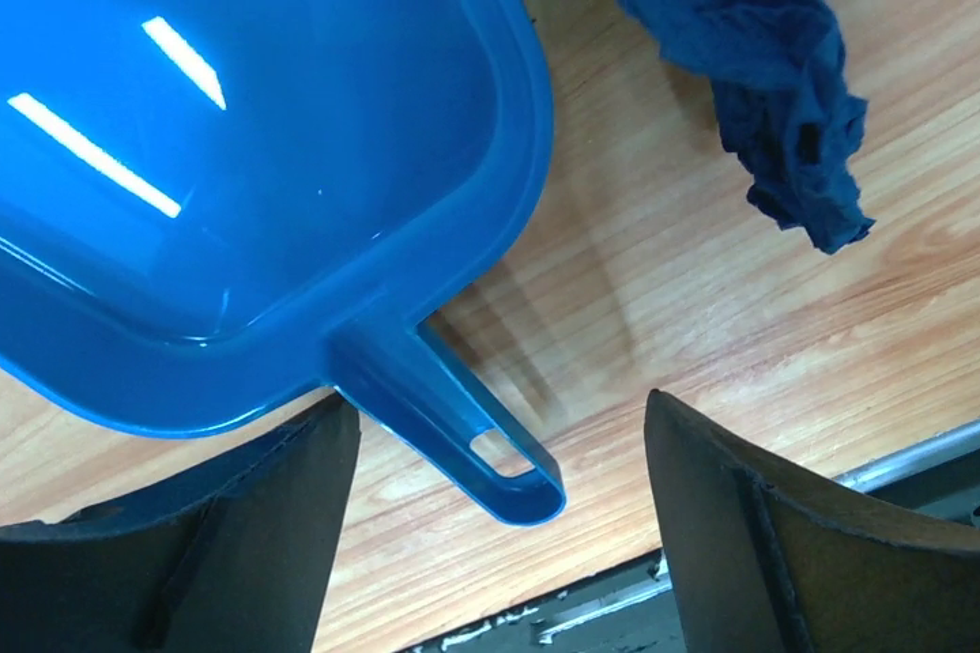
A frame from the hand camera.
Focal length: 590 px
1. Where, left or right, would the blue plastic dustpan be in a left-right mirrored copy of the picture?
right
2. To protect a centred gripper from the blue plastic dustpan, on which side should a bumper pad go, right or left?
left
